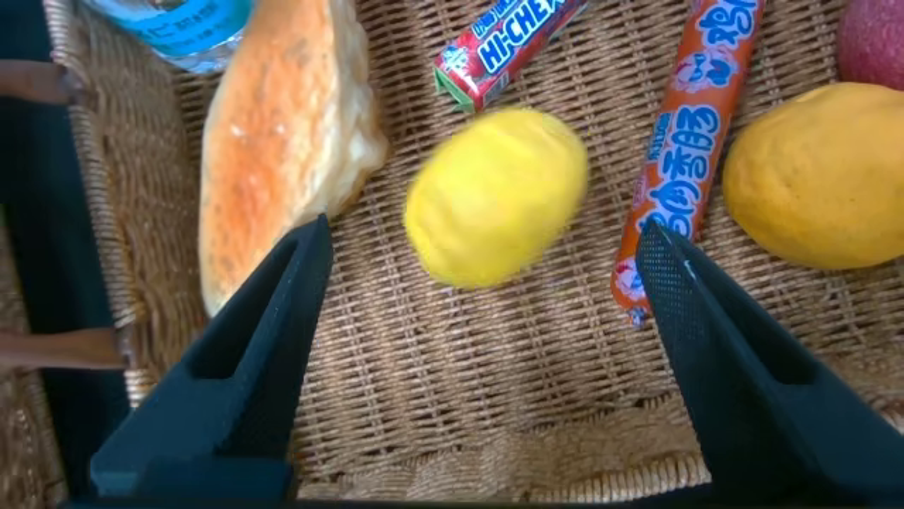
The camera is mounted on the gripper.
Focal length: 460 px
Any idea how wide the yellow lemon-like fruit at pixel x=497, y=191 is, in centimetres? Format: JSON
Answer:
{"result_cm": 7.9}
